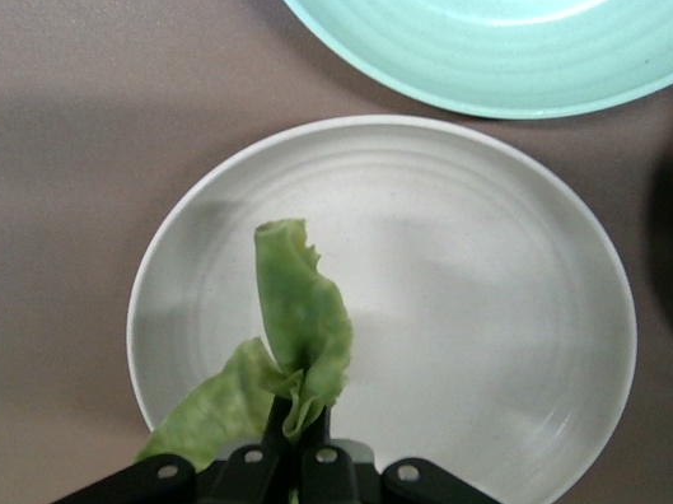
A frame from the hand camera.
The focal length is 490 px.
Operator: Can you tell how far the beige plate at pixel column 470, row 306 is from the camera? It may not be in the frame, in which case answer 'can't see it'.
Robot: 0.200 m
Operator: Find the distance between the spot at pixel column 649, row 59 and the spot at pixel column 330, row 406.
Robot: 0.148 m
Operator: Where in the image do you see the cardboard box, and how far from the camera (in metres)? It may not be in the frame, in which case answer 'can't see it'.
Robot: can't see it
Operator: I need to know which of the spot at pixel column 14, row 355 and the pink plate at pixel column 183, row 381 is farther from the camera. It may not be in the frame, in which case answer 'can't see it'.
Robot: can't see it
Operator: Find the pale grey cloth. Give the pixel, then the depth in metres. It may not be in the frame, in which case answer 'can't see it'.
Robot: can't see it
